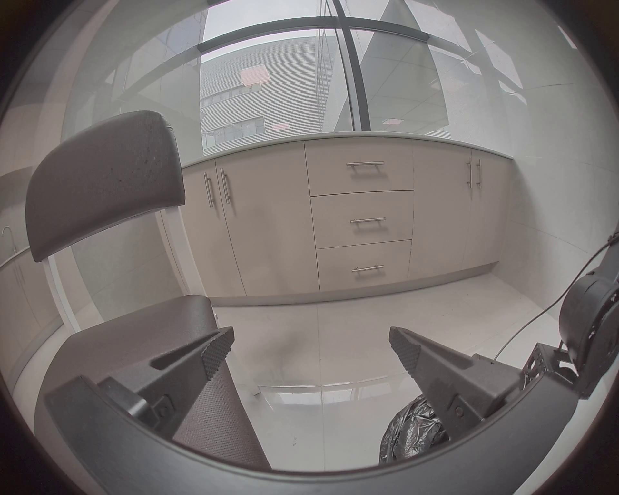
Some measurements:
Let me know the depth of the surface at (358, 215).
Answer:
approx. 66.8 cm
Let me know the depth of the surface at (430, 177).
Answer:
approx. 59.8 cm
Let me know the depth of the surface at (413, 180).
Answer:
approx. 60.8 cm
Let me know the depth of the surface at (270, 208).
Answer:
approx. 66.1 cm
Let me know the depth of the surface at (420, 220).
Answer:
approx. 66.8 cm
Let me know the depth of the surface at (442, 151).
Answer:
approx. 55.3 cm
